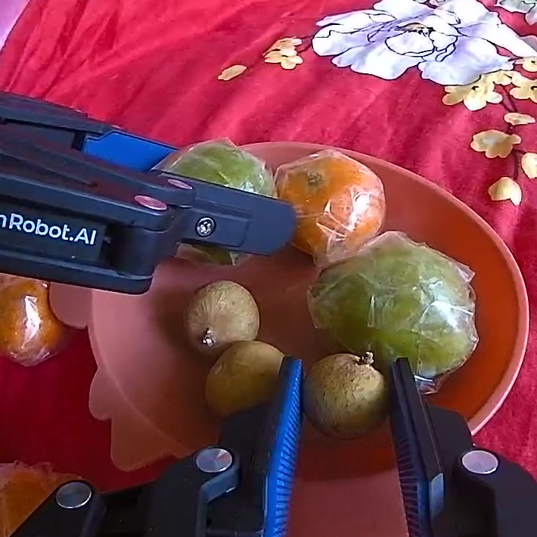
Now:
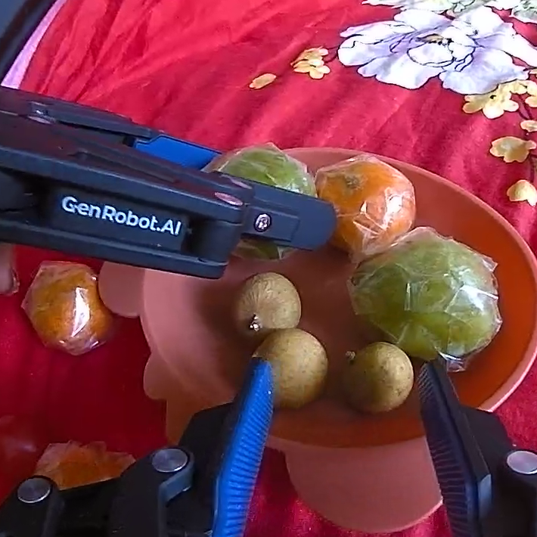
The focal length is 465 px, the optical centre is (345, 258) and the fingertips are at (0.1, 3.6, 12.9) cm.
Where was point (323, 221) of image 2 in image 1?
[280, 224]
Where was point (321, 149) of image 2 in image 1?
[288, 143]
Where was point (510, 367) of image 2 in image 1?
[488, 390]
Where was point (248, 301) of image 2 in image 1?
[200, 312]
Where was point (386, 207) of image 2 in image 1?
[352, 207]
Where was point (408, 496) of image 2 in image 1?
[373, 535]
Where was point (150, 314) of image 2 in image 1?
[98, 325]
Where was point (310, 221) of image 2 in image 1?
[263, 223]
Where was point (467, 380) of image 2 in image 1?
[440, 404]
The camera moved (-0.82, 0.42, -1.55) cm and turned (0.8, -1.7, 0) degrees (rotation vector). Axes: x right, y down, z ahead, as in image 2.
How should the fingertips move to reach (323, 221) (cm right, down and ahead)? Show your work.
Same point in image 1: (280, 224)
Lens distortion: small
With the camera's turn undone = (280, 224) rotated by (-0.8, 1.7, 0) degrees = (294, 231)
Disparity in x = 294 − 323 = -29 px
Pixels from centre = 294 − 345 = -51 px
Depth = (focal length × move right − pixels from centre × move ahead) / disparity = (465 × (-0.82) − (-51) × (-1.55)) / (-29) = (-381.3 − 79.05) / (-29) = -460.35 / (-29) = 15.9 cm
Right of the camera = (x − centre x) × depth / focal length = (323 − 345) × 15.9 / 465 = -0.8 cm
Down from the camera = (y − centre y) × depth / focal length = (221 − 258) × 15.9 / 465 = -1.3 cm
From the fingertips = (right, down, depth) − fingertips = (-0.8, -1.3, 15.9) − (0.1, 3.6, 12.9) = (-0.9, -4.9, 3.0) cm
Between the fingers? no
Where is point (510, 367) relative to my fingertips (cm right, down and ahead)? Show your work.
Same point in image 1: (488, 390)
Lens distortion: large, but it has little effect on this depth
With the camera's turn undone = (488, 390) rotated by (-0.8, 1.7, 0) degrees = (504, 398)
Disparity in y = 398 − 367 = 31 px
Pixels from centre = 398 − 258 = 140 px
Depth = (focal length × move down − pixels from centre × move ahead) / disparity = (465 × 0.42 − 140 × (-1.55)) / 31 = (195.3 − (-217)) / 31 = 412.3 / 31 = 13.3 cm
Right of the camera ≈ 5.1 cm
Down from the camera ≈ 3.4 cm
From the fingertips = (right, down, depth) − fingertips = (5.1, 3.4, 13.3) − (0.1, 3.6, 12.9) = (5.0, -0.2, 0.4) cm
Between the fingers? maybe
